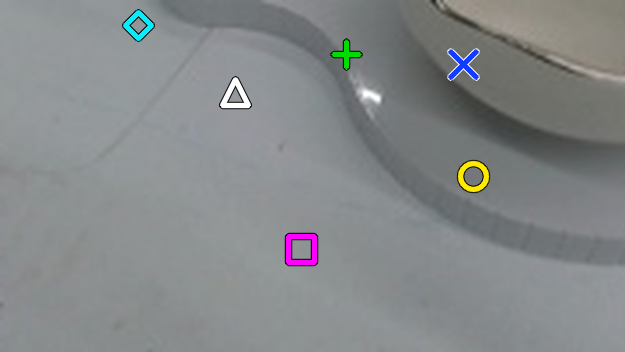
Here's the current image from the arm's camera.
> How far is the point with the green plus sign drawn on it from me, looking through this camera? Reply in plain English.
The camera depth at the point with the green plus sign drawn on it is 0.28 m.
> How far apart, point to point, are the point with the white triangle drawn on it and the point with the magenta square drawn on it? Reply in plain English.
The point with the magenta square drawn on it lies at a distance from the point with the white triangle drawn on it of about 0.07 m.
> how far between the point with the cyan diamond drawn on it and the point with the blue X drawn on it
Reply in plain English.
The 3D distance between the point with the cyan diamond drawn on it and the point with the blue X drawn on it comes to 0.15 m.
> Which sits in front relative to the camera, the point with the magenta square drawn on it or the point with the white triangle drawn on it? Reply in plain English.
Comparing how far the point with the magenta square drawn on it and the point with the white triangle drawn on it are from the camera, the nearer is the point with the magenta square drawn on it.
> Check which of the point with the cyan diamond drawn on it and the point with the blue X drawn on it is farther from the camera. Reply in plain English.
For the point with the cyan diamond drawn on it versus the point with the blue X drawn on it, the deeper object is the point with the cyan diamond drawn on it.
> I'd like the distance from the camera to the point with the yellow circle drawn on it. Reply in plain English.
The camera depth at the point with the yellow circle drawn on it is 0.25 m.
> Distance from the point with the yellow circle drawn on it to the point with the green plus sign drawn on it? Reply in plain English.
The vector from the point with the green plus sign drawn on it to the point with the yellow circle drawn on it has a length of 0.07 m.
